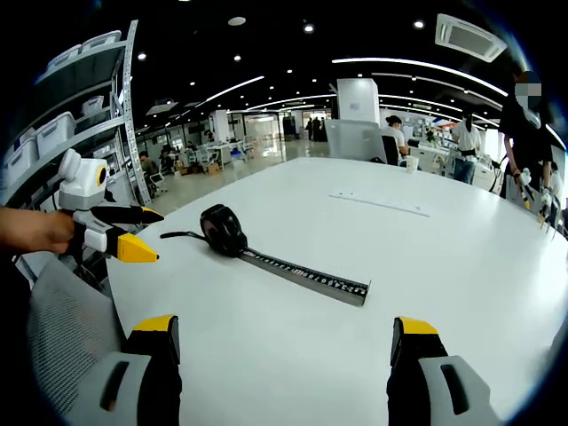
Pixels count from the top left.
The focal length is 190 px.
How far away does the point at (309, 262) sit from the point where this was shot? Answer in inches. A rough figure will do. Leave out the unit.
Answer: 12
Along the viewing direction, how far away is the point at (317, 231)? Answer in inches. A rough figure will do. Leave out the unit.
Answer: 15
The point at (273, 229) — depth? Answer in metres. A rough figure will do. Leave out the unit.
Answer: 0.39
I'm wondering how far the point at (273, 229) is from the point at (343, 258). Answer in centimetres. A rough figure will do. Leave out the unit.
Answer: 16
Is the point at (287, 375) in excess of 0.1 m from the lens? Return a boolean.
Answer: true
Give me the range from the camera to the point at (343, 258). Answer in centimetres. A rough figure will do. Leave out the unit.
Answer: 29
